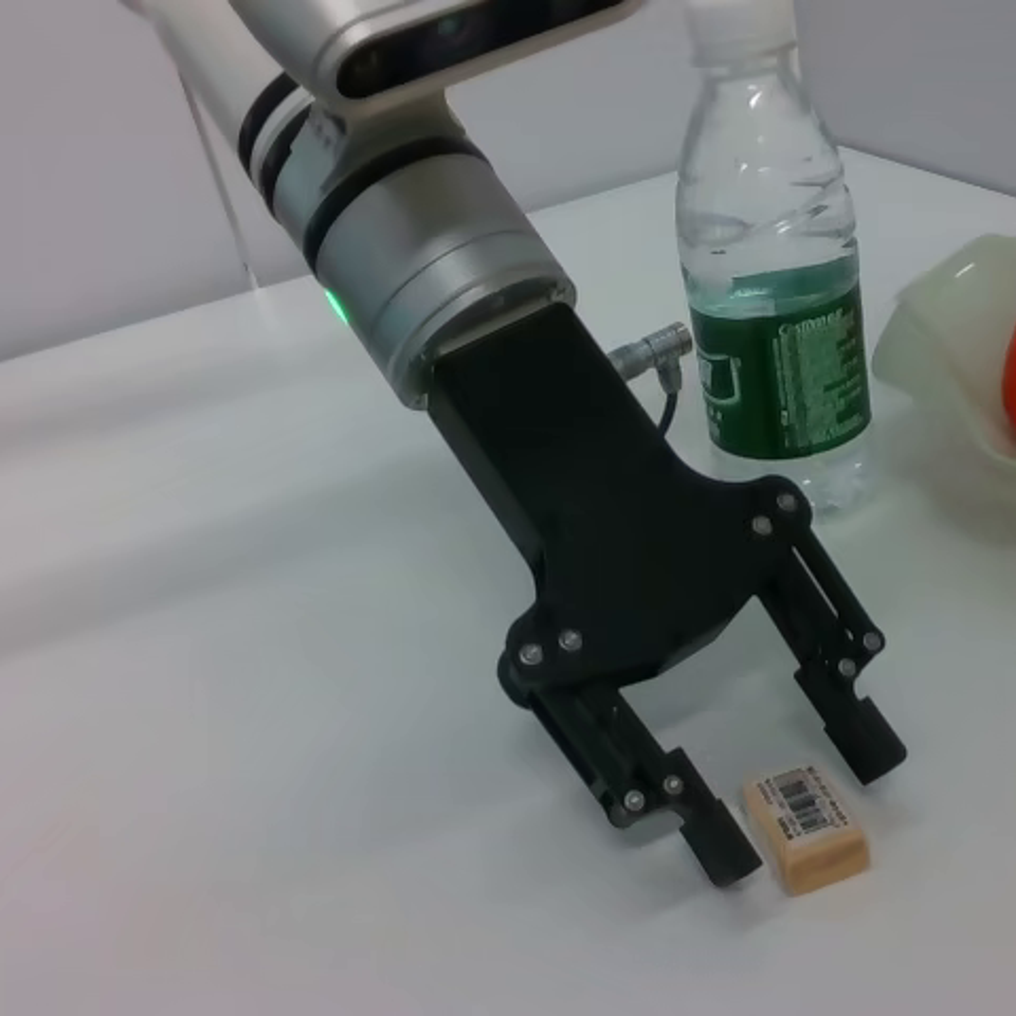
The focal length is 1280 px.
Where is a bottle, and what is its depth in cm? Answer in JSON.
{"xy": [777, 295], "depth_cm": 41.2}
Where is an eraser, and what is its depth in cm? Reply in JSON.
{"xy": [803, 826], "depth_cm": 31.1}
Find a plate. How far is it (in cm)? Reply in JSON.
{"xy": [962, 318], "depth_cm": 49.1}
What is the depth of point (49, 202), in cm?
74.3
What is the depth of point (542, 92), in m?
0.842
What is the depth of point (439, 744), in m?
0.382
